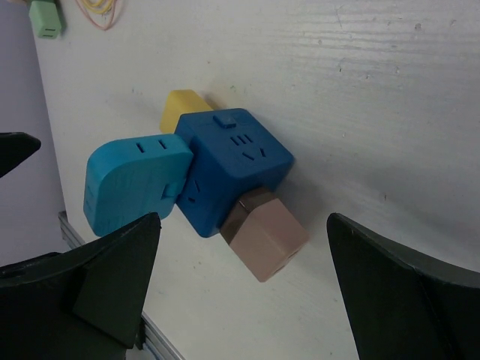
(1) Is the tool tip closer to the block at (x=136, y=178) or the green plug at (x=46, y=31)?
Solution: The block.
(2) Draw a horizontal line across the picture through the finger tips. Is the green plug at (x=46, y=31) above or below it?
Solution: Above.
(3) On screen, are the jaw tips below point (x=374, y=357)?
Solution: No.
